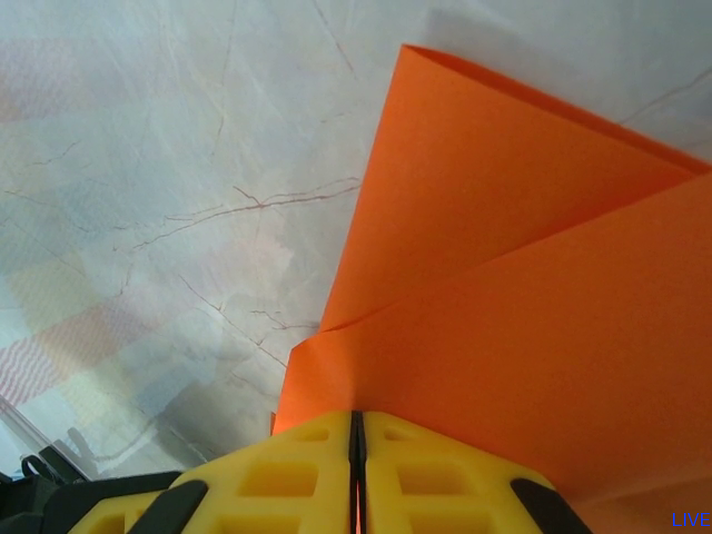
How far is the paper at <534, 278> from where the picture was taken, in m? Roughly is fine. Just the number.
0.06
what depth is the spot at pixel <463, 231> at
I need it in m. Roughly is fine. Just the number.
0.06
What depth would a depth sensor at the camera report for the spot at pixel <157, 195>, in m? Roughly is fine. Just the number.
0.11
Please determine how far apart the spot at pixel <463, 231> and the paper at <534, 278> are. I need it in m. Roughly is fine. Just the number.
0.01
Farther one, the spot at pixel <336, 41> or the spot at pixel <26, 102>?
spot at pixel <26, 102>
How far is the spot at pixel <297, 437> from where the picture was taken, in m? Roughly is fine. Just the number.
0.08
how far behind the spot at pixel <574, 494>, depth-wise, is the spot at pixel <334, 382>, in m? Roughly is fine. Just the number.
0.02
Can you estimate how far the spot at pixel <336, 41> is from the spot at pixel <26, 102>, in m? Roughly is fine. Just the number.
0.12
